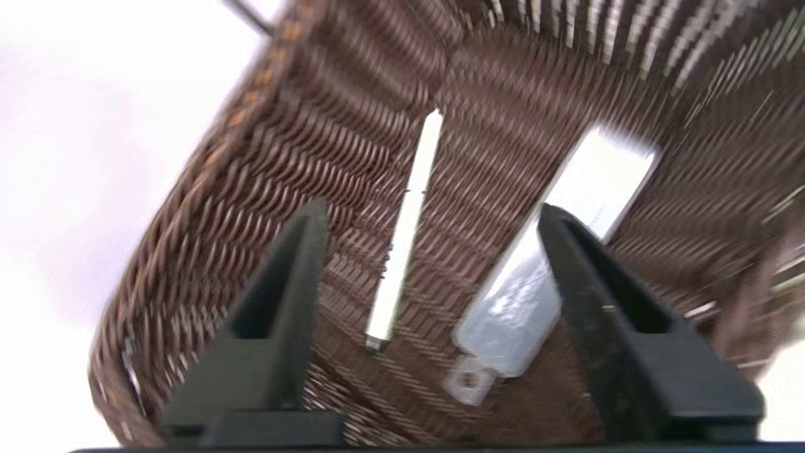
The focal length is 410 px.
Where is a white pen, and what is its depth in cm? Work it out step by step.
Location: (390, 288)
Edge pixels: (374, 351), (433, 111)
Size in pixels = √((433 - 374)² + (351 - 111)²) = 247 px
True size ≈ 14.8 cm
Distance from the camera = focal length × true size / size in pixels = 410 × 14.8 / 247 = 24.6 cm
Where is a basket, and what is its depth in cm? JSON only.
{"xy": [677, 71], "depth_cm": 19.5}
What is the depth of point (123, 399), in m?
0.164
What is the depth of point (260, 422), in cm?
6.4
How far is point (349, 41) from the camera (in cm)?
18.0
